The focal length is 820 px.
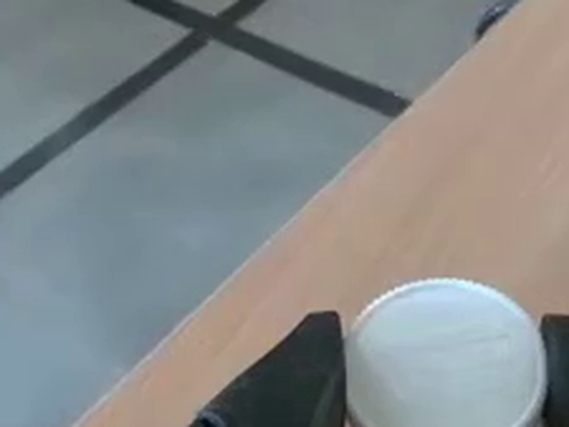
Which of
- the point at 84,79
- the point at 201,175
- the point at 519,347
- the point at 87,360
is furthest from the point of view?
the point at 84,79

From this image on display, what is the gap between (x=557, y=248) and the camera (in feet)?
0.634

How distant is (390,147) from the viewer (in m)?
0.228

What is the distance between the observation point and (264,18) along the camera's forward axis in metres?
2.076

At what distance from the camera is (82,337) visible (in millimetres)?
1478

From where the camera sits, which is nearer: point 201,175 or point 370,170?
point 370,170

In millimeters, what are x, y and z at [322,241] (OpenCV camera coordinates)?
(10, 7, 209)

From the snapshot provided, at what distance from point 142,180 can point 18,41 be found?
689 millimetres

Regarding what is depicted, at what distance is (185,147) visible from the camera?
178.1 cm

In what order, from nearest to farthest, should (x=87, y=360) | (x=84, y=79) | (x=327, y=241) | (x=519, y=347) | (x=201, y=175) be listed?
1. (x=519, y=347)
2. (x=327, y=241)
3. (x=87, y=360)
4. (x=201, y=175)
5. (x=84, y=79)

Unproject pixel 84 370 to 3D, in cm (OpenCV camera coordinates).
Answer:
(-33.1, 26.4, 142.3)

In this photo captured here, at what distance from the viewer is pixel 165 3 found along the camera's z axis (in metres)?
2.195

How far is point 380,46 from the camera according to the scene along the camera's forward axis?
75.17 inches

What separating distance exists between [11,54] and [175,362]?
2.098 m

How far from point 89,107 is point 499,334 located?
1.912 meters

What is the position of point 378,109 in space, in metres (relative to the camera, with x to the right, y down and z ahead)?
(0.205, -0.223, 1.756)

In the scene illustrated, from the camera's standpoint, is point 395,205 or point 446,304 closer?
point 446,304

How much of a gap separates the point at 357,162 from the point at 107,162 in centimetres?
161.7

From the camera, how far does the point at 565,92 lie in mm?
231

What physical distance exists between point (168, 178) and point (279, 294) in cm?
154.7

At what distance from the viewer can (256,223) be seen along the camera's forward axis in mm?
1586

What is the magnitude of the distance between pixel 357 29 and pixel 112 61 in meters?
0.600
